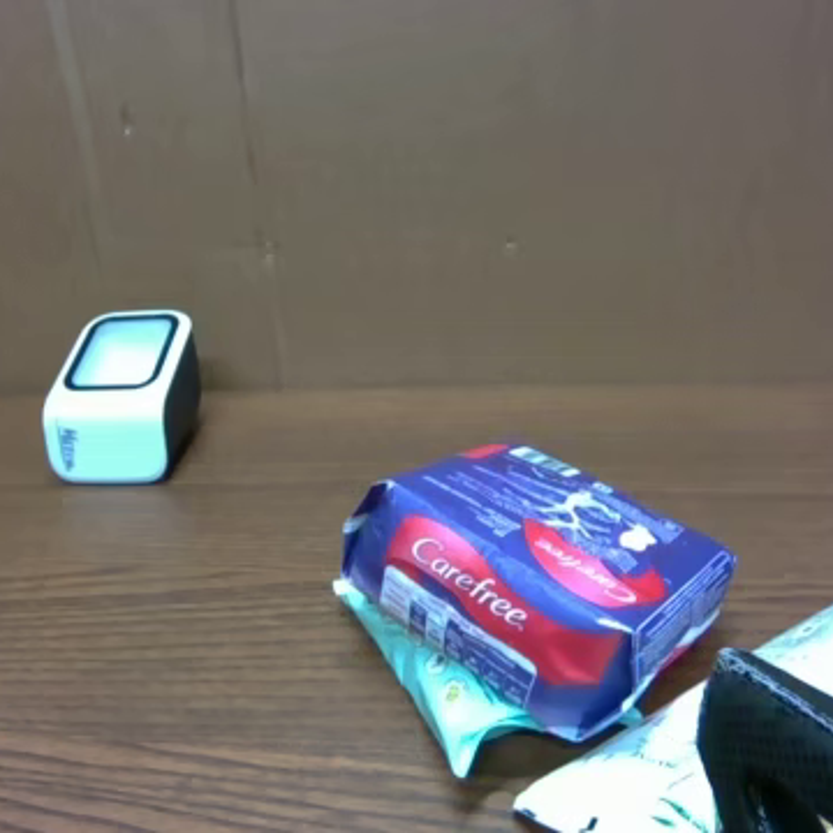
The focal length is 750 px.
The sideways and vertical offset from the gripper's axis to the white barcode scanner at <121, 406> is 14.7 cm to the left and 13.7 cm down.
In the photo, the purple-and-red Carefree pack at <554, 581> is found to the right of the gripper.
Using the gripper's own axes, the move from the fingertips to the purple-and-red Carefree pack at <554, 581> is 7.9 cm to the right, 9.7 cm down and 15.0 cm forward.
